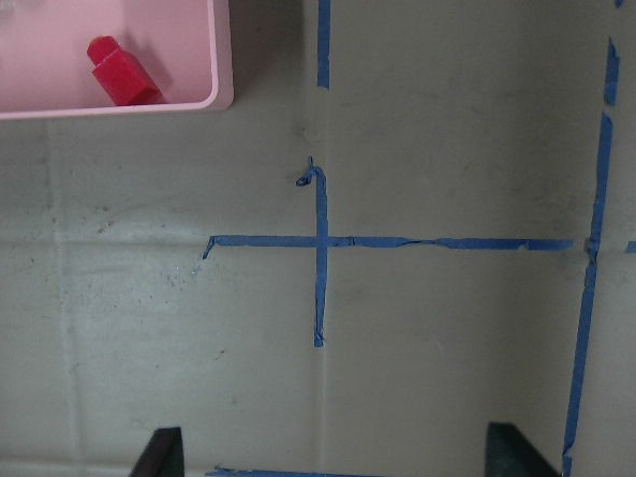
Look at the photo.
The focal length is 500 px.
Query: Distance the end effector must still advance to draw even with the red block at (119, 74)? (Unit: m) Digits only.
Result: 0.269
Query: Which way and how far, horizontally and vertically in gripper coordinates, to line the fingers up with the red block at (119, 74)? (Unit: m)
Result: left by 0.156 / up by 0.179
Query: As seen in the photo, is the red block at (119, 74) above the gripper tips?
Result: yes
